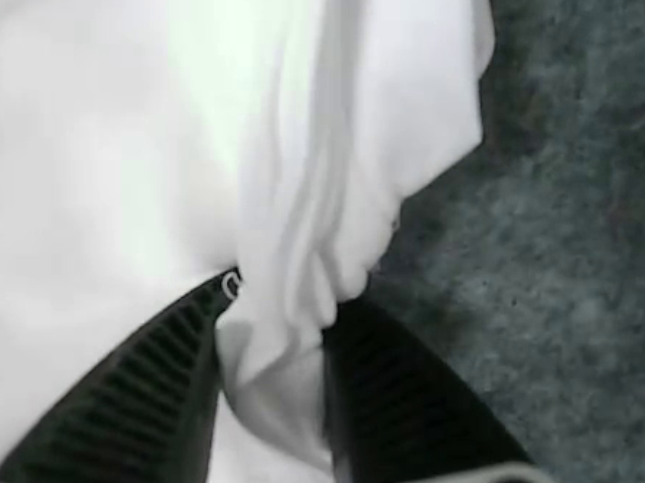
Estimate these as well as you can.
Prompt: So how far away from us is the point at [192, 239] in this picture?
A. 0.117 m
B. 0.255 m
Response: A.

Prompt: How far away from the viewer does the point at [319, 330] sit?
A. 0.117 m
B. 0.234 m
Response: A.

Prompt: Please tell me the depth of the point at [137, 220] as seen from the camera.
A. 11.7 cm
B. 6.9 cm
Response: A.

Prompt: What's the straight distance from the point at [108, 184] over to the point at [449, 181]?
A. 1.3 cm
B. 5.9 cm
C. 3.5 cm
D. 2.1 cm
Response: B.

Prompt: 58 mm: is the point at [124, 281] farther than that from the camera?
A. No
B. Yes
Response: B.

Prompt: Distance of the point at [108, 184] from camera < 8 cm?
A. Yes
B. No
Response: B.

